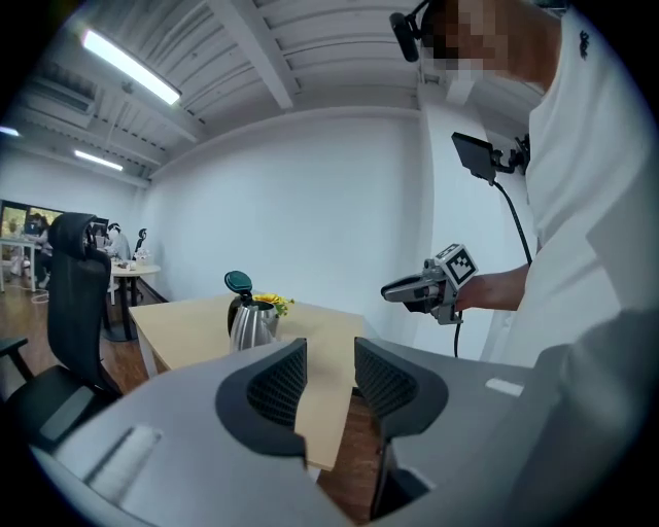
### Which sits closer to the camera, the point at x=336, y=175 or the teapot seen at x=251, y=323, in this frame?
teapot seen at x=251, y=323

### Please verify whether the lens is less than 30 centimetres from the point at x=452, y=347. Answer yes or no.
no

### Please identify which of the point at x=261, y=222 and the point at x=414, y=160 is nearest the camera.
point at x=414, y=160

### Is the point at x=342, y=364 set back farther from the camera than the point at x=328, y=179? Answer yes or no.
no

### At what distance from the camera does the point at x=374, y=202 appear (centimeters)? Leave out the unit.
116.2

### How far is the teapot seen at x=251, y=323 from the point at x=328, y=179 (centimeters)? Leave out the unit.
126.8

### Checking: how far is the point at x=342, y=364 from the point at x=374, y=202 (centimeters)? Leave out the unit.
112.1

